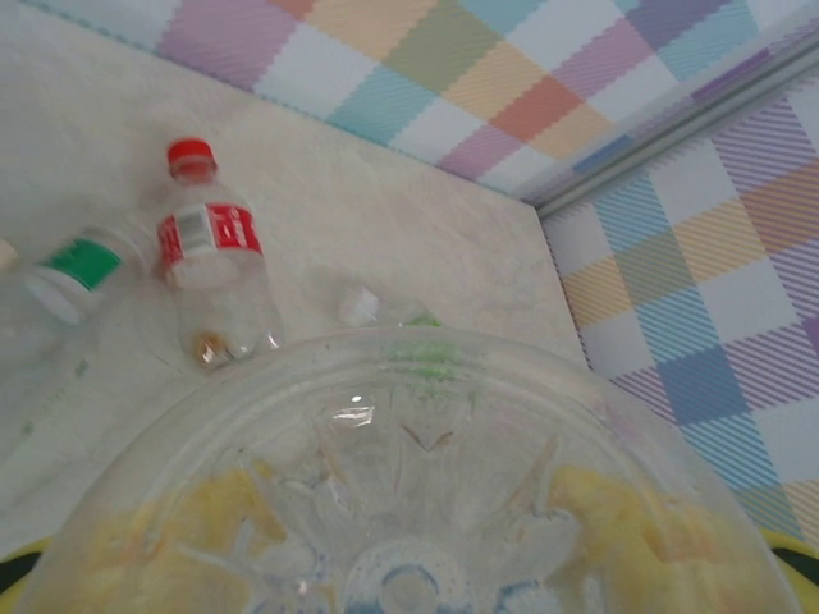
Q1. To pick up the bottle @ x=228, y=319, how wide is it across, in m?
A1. about 0.059 meters

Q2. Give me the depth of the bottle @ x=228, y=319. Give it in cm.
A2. about 29.5 centimeters

